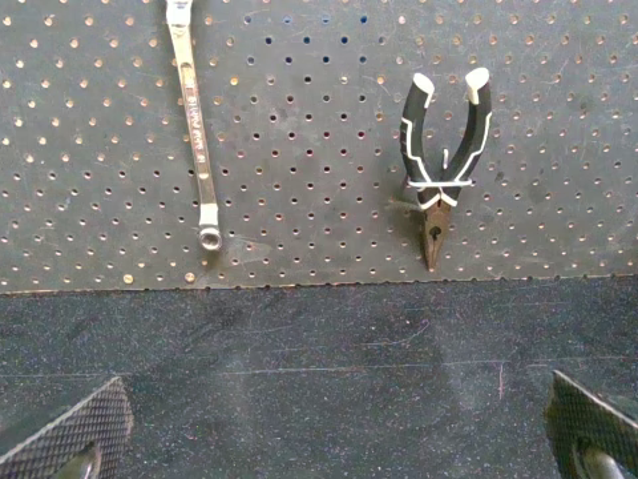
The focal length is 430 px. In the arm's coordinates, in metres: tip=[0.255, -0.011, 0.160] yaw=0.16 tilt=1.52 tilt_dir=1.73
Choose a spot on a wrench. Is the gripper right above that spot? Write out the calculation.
Wrench: at (193, 108)
Going straight down, the gripper lands: below the image
Offset right in the image ≈ -0.104 m
Offset up in the image ≈ 0.227 m
Image right, in the arm's axes = (cos(yaw), sin(yaw)) = (cos(0.16), sin(0.16)) = (0.987, 0.159)
Image up, in the arm's axes = (-sin(yaw), cos(yaw)) = (-0.159, 0.987)
Move = offset right * image right + offset up * image up = -0.104 * (0.987, 0.159) + 0.227 * (-0.159, 0.987) = (-0.139, 0.208) m
Target = tip + move = (0.255, -0.011) + (-0.139, 0.208) = (0.116, 0.197) m
Length of the move = sqrt((-0.139)^2 + 0.208^2) = 0.250 m
Lined up (within 0.02 m)? 0.250 >= 0.02, so no
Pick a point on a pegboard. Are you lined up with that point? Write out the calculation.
Pegboard: at (601, 159)
Going straight down, the gripper lands: below the image
Offset right in the image ≈ 0.202 m
Offset up in the image ≈ 0.272 m
Image right, in the arm's axes = (cos(yaw), sin(yaw)) = (cos(0.16), sin(0.16)) = (0.987, 0.159)
Image up, in the arm's axes = (-sin(yaw), cos(yaw)) = (-0.159, 0.987)
Move = offset right * image right + offset up * image up = 0.202 * (0.987, 0.159) + 0.272 * (-0.159, 0.987) = (0.156, 0.301) m
Target = tip + move = (0.255, -0.011) + (0.156, 0.301) = (0.411, 0.290) m
Length of the move = sqrt(0.156^2 + 0.301^2) = 0.339 m
Lined up (within 0.02 m)? 0.339 >= 0.02, so no
